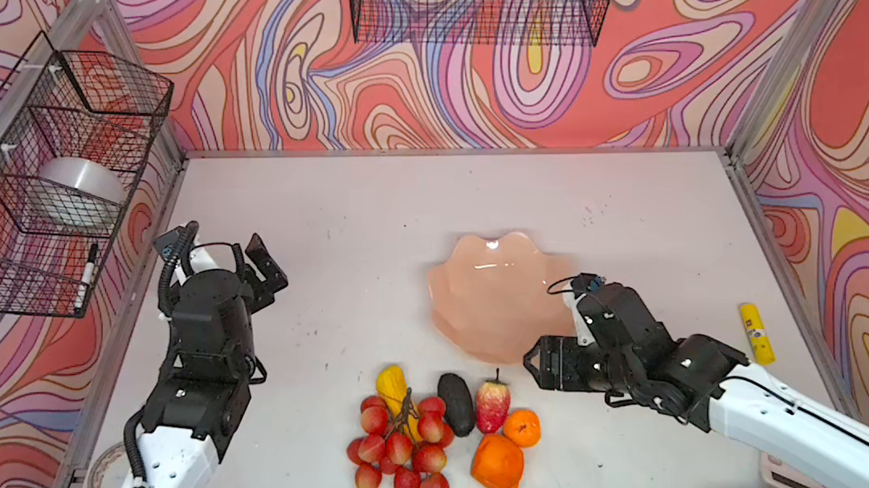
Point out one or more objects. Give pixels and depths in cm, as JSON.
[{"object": "red fake strawberry", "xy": [493, 397], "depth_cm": 85.0}, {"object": "yellow fake mango", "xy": [392, 381], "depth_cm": 87.1}, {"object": "small orange tangerine", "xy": [522, 425], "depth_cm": 83.2}, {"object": "orange fake persimmon", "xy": [498, 458], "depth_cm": 78.3}, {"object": "red grape bunch", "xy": [388, 444], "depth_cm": 79.1}, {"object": "dark fake avocado", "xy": [460, 409], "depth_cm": 84.5}]
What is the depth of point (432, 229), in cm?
111.1
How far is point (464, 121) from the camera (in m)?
1.23
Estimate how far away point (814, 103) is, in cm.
105.8
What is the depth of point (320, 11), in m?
1.04
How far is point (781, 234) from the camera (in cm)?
114.5
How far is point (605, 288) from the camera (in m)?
0.67
